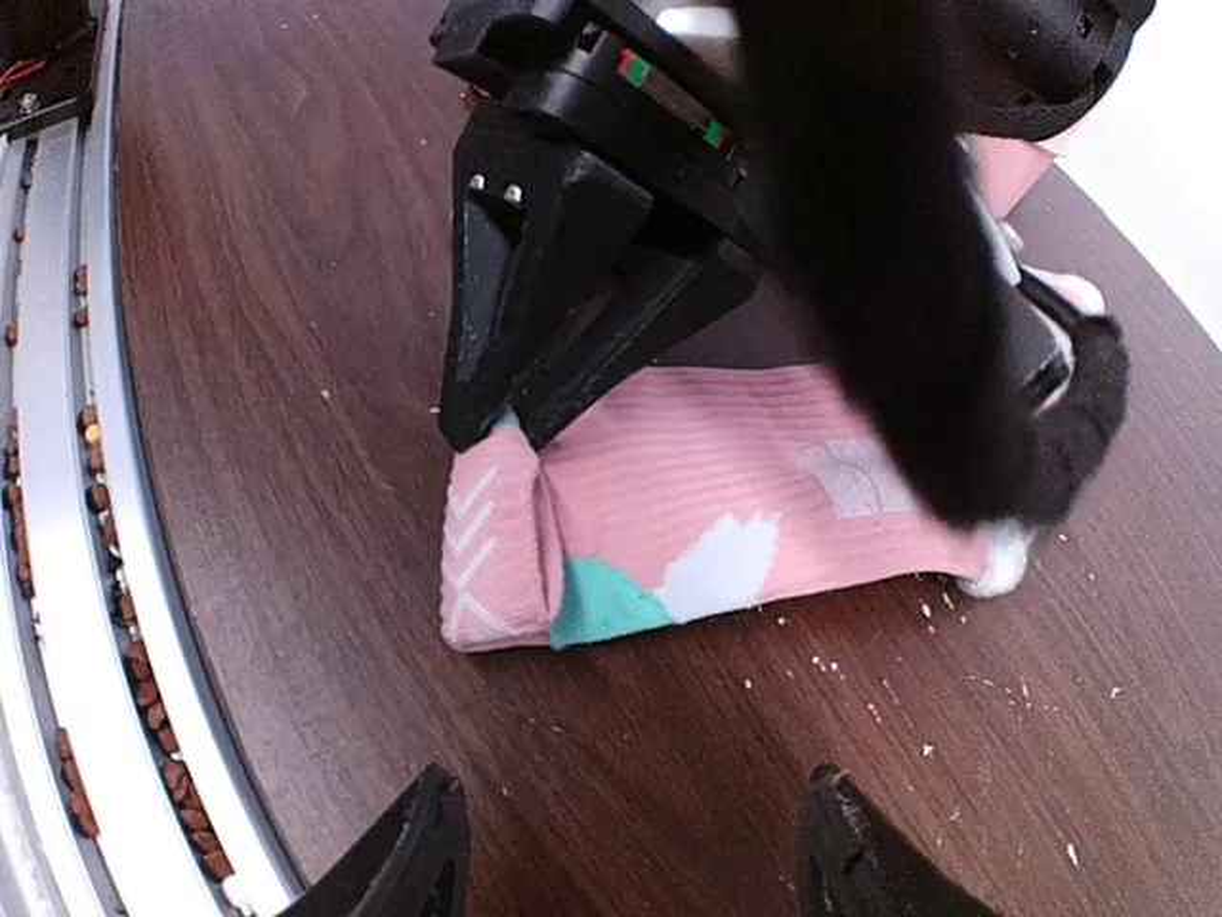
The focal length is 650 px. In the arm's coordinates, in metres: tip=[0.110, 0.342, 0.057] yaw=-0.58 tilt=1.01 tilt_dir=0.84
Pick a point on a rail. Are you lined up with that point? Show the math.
Rail: at (79, 574)
Going straight down, the gripper lands at: (578, 811)
Gap right in the image ≈ -0.137 m
Gap up in the image ≈ 0.039 m
Image right, in the arm's axes = (cos(yaw), sin(yaw)) = (cos(-0.58), sin(-0.58)) = (0.836, -0.548)
Image up, in the arm's axes = (-sin(yaw), cos(yaw)) = (0.548, 0.836)
Move = gap right × image right + gap up × image up = -0.137 × (0.836, -0.548) + 0.039 × (0.548, 0.836) = (-0.093, 0.108) m
Target = tip + move = (0.110, 0.342) + (-0.093, 0.108) = (0.017, 0.450) m
Length of the move = √((-0.093)² + 0.108²) = 0.143 m
Lined up (within 0.02 m)? 0.143 ≥ 0.02, so no
